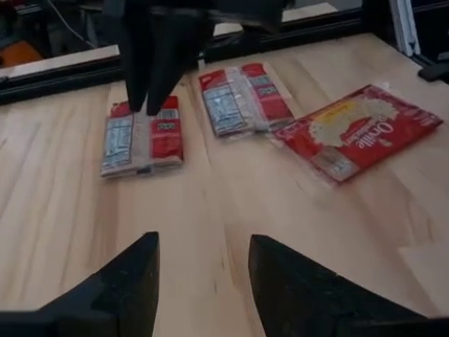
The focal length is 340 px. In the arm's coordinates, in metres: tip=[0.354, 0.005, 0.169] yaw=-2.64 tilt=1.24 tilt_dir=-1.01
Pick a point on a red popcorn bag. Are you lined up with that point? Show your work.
Red popcorn bag: at (366, 127)
Spot straight below the gripper: below the picture
Error right in the picture ≈ 0.185 m
Error up in the picture ≈ 0.275 m
Picture right, in the arm's axes = (cos(yaw), sin(yaw)) = (cos(-2.64), sin(-2.64)) = (-0.877, -0.481)
Picture up, in the arm's axes = (-sin(yaw), cos(yaw)) = (0.481, -0.877)
Move = error right × picture right + error up × picture up = 0.185 × (-0.877, -0.481) + 0.275 × (0.481, -0.877) = (-0.030, -0.330) m
Target = tip + move = (0.354, 0.005) + (-0.030, -0.330) = (0.324, -0.325) m
Distance to move = √((-0.030)² + (-0.330)²) = 0.331 m
Lined up (within 0.02 m)? 0.331 ≥ 0.02, so no
